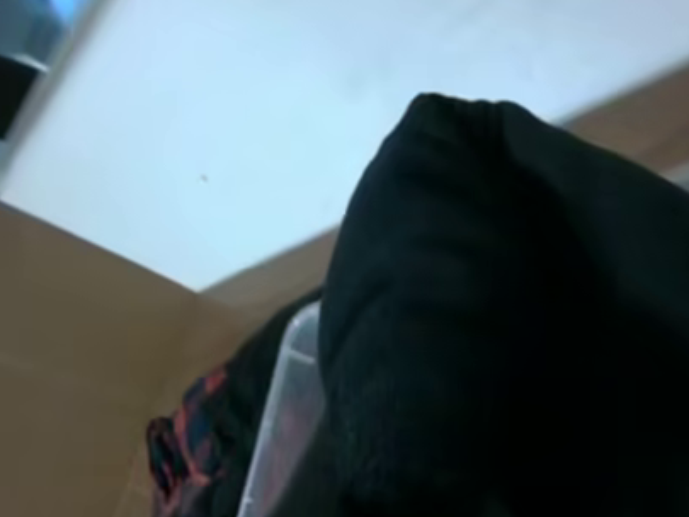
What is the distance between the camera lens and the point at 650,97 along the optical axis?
0.43m

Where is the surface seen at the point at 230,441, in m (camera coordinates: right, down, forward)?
(-0.114, 0.186, 0.578)

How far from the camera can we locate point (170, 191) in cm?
76.4

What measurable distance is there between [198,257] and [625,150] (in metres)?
0.69

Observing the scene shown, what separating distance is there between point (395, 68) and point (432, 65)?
3.4 cm

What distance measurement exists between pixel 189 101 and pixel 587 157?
53.8 centimetres

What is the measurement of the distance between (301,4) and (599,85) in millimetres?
261

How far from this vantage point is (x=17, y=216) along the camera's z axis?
885mm

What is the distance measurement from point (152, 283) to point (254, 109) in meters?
0.52

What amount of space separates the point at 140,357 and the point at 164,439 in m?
0.24

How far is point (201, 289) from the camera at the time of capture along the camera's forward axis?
1.06 metres

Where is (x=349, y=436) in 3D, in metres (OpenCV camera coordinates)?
(0.001, 0.025, 0.078)

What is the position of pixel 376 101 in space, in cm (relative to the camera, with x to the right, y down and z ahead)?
(3.2, -15.1, 52.6)

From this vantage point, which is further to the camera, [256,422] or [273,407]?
[256,422]

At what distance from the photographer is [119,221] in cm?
87.4

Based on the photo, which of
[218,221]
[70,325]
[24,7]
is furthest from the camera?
[70,325]

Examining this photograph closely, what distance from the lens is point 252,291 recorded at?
87.4cm

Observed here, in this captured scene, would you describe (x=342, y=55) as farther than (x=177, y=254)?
No

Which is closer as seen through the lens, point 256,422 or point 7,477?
point 256,422

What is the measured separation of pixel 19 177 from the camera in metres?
0.82

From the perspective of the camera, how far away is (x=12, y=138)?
75.3cm

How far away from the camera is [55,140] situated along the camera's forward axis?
27.90 inches

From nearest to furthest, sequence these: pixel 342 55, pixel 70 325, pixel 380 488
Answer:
pixel 380 488 → pixel 342 55 → pixel 70 325
